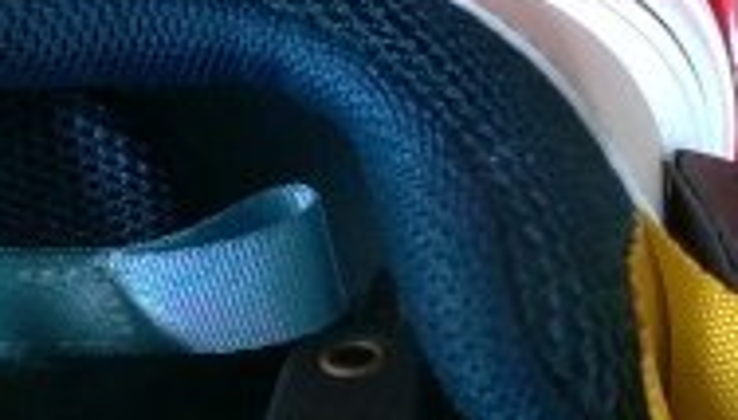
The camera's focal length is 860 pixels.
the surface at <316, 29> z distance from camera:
7.9cm
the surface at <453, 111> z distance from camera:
7.7cm
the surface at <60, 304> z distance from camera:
10.2cm
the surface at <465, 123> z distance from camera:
7.7cm
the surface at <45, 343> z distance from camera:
10.4cm
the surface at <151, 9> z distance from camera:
8.0cm
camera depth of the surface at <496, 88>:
8.0cm
